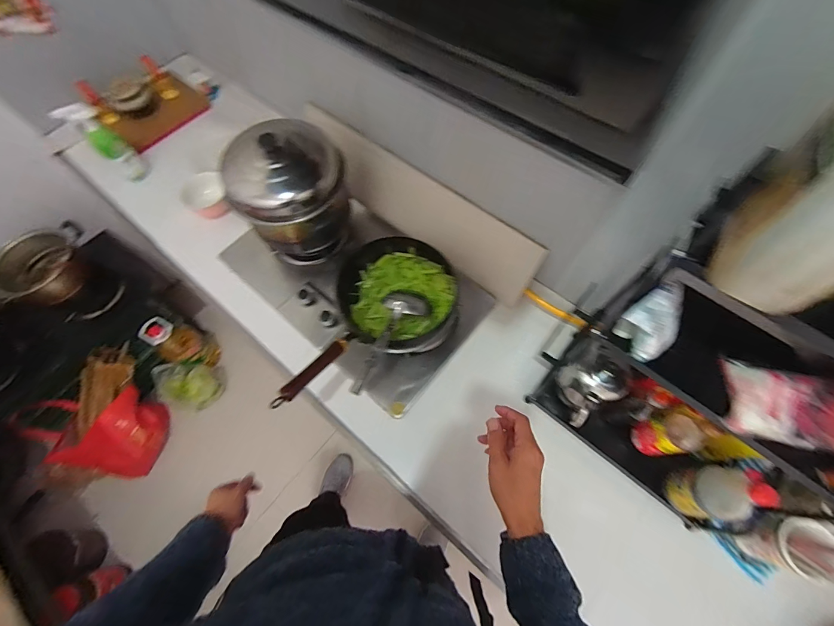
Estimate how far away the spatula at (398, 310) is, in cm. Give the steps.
Endpoints: (429, 303), (351, 391)
Real span ≈ 24.7 cm
Span in pixels = √((429 − 351)² + (391 − 303)²) = 118 px
Focal length ≈ 360 px
Distance from the camera = focal length × real span / span in pixels = 360 × 24.7 / 118 = 75.4 cm
